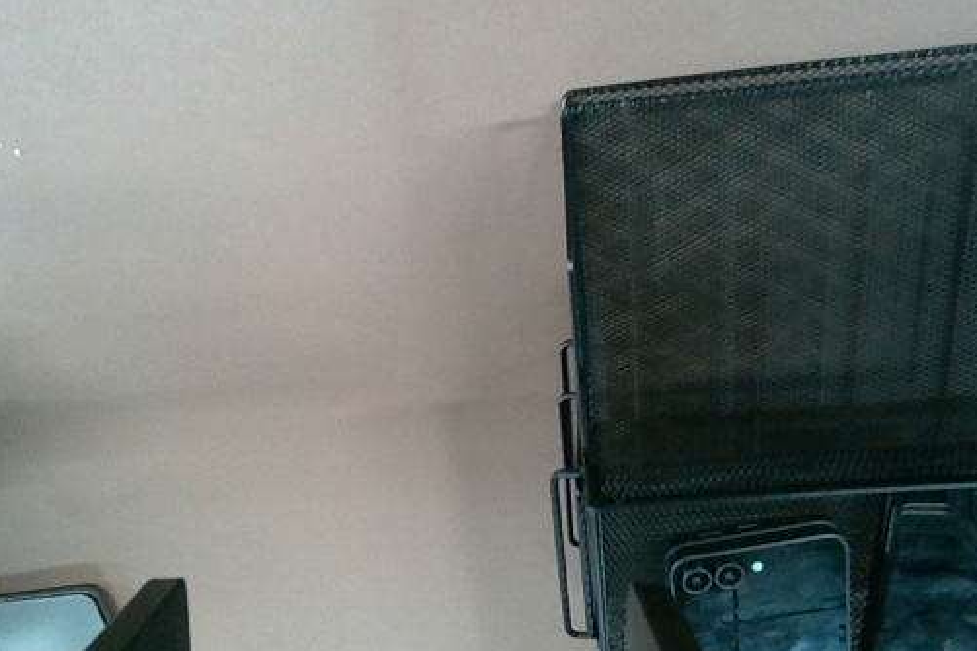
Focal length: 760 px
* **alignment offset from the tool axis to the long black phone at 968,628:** 21.9 cm right, 8.0 cm down
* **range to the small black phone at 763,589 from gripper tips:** 20.0 cm
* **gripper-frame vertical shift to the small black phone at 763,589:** 6.3 cm down
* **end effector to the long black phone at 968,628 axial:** 13.3 cm
